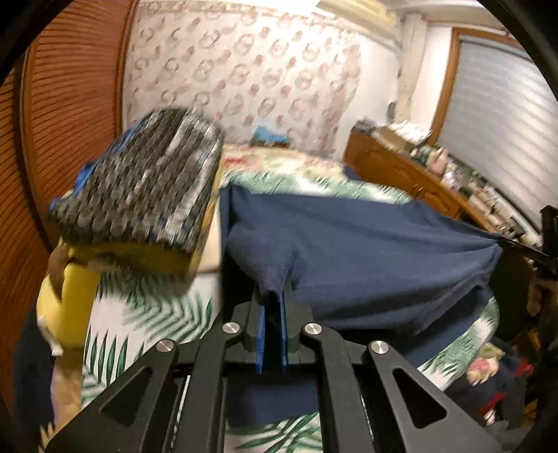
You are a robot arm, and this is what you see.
How much extra distance from the camera does the spot at pixel (265, 154) have compared with the spot at pixel (197, 239) (metres)?
=> The spot at pixel (265, 154) sits deeper in the scene than the spot at pixel (197, 239), by 1.098 m.
What is the distance between the camera and the spot at pixel (350, 316) (metres)?
=> The spot at pixel (350, 316) sits 0.145 m from the camera.
Find out if the spot at pixel (120, 116) is farther than 2 m from the camera
(yes/no)
=> No
Tell me how far into the scene the spot at pixel (286, 186) sits, measured from the camera. Report lengths in metres.
=> The camera sees the spot at pixel (286, 186) at a depth of 0.387 m.
The spot at pixel (376, 318) — depth (metres)?
=> The camera is separated from the spot at pixel (376, 318) by 0.144 m.
Please report the distance between the lens and the spot at pixel (258, 109). Report lengths in metres.
=> In this image, the depth of the spot at pixel (258, 109) is roughly 1.739 m.
